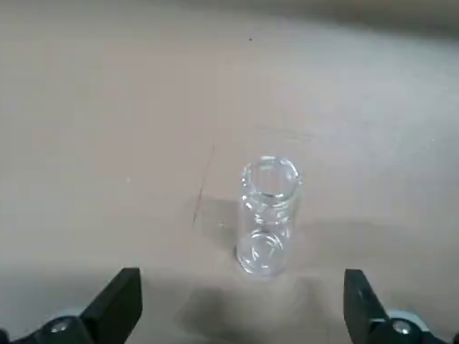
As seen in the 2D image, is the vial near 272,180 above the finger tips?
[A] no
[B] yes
[B] yes

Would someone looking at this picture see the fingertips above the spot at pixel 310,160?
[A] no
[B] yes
[A] no

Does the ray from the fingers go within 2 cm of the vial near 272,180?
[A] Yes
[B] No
[B] No

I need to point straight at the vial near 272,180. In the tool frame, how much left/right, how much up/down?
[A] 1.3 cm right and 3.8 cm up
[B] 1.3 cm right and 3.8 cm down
[A] 1.3 cm right and 3.8 cm up

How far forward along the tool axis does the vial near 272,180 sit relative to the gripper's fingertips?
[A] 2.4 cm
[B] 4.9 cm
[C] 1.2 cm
[A] 2.4 cm

